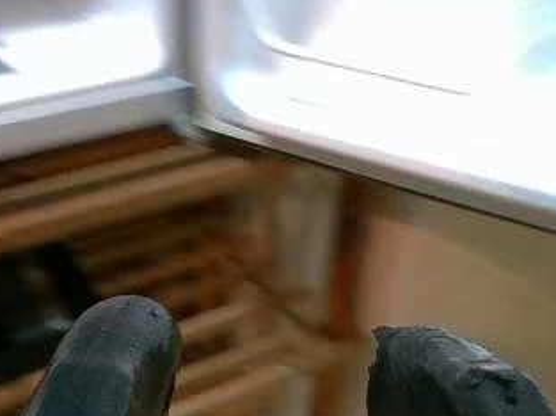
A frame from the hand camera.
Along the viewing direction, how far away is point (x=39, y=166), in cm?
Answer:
About 40.5 centimetres.
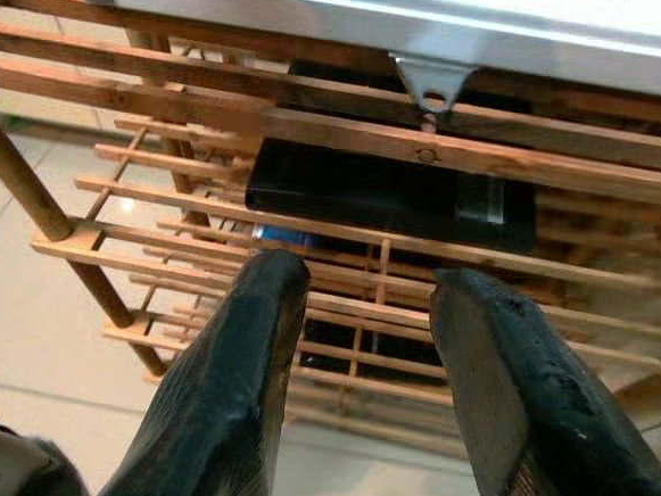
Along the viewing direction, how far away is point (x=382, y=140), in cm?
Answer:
About 23.5 centimetres.
